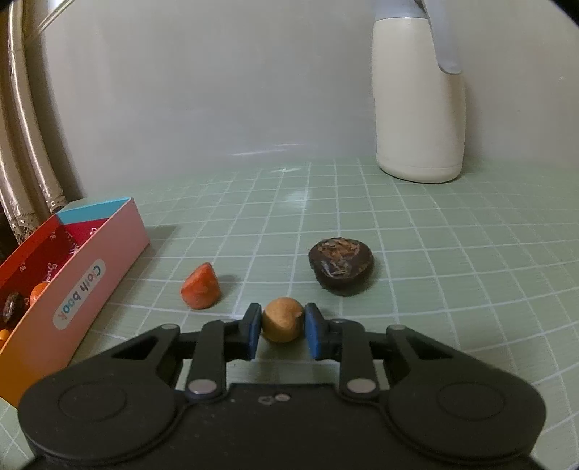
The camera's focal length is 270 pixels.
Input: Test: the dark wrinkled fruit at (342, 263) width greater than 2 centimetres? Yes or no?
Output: yes
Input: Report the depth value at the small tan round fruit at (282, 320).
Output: 13.0 centimetres
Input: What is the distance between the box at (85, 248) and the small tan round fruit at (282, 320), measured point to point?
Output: 18.2 centimetres
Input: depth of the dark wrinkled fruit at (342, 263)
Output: 17.6 centimetres
